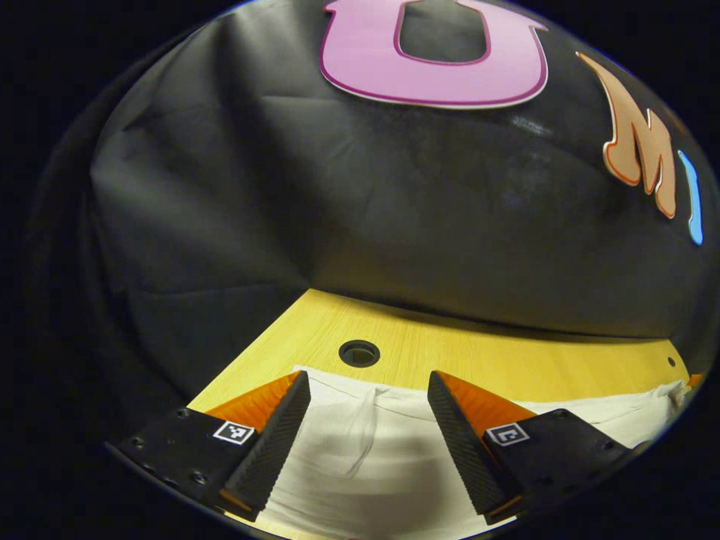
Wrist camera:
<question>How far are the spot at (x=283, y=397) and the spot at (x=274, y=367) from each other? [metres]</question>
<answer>About 0.173m.</answer>
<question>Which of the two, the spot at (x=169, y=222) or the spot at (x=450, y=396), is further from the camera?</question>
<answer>The spot at (x=169, y=222).</answer>
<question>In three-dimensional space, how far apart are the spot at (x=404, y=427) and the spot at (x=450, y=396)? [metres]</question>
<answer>About 0.130m.</answer>
